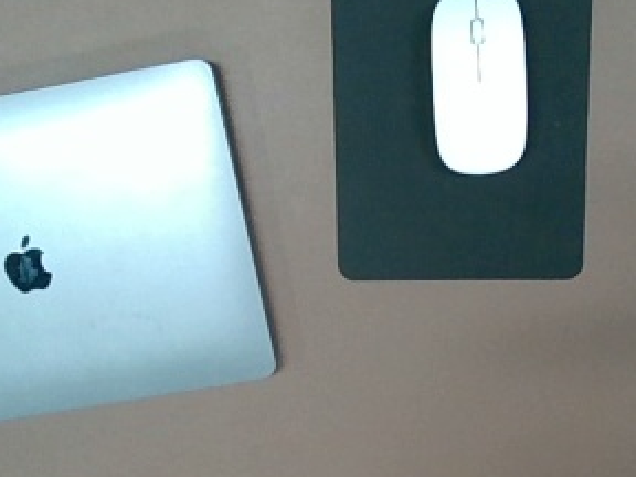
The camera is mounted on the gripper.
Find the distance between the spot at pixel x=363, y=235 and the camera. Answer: About 0.581 meters.
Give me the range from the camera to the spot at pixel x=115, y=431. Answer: About 0.620 meters.
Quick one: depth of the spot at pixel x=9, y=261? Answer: About 0.606 meters.
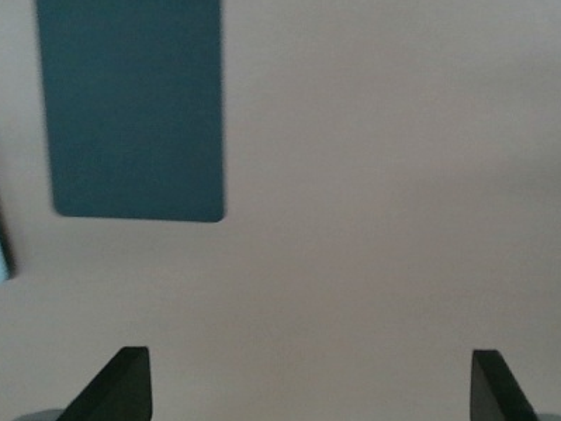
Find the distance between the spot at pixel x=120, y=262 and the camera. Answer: About 0.545 meters.
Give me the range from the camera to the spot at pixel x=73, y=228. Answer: About 0.541 meters.
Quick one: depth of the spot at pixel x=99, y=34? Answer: About 0.483 meters.
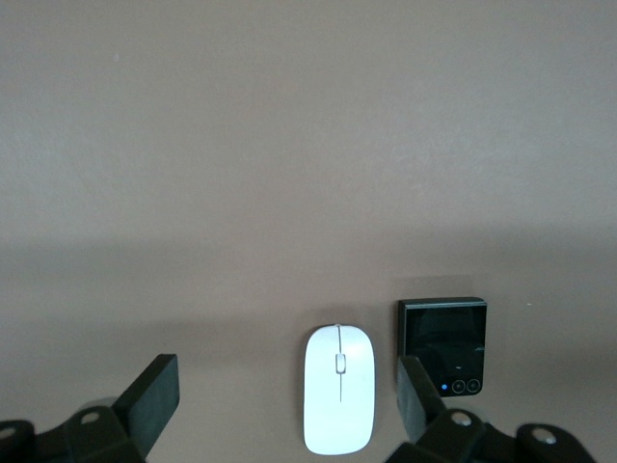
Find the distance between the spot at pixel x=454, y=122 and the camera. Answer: About 0.307 meters.
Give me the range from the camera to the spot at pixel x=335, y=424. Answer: About 0.295 meters.
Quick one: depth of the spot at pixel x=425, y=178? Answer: About 0.309 meters.
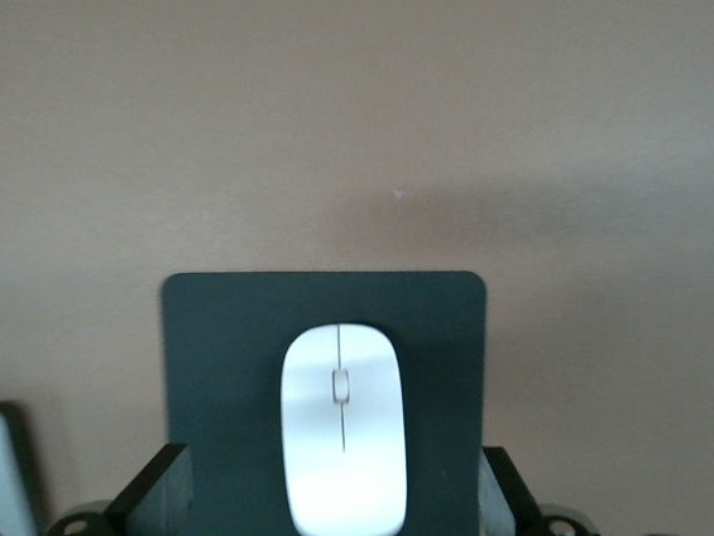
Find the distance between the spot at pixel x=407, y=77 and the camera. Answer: About 0.240 meters.
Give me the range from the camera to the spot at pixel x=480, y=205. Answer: About 0.244 meters.
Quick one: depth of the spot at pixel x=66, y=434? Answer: About 0.251 meters.
